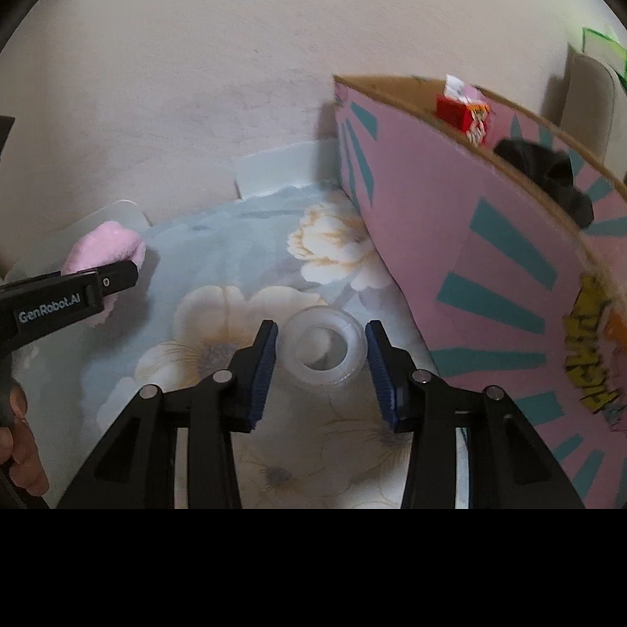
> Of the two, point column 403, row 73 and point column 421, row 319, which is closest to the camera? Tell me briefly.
Point column 421, row 319.
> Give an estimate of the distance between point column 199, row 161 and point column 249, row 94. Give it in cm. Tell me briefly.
About 7.0 cm.
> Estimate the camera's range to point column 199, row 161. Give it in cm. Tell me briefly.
Estimated at 19.2 cm.
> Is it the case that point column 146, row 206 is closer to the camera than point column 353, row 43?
No.
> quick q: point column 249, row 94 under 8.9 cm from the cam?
No.
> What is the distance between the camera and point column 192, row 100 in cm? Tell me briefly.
Maybe 15.2 cm.
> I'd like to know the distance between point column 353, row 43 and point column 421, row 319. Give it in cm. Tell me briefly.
Best guess: 20.8 cm.
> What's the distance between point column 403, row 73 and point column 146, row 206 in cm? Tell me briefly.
About 26.3 cm apart.
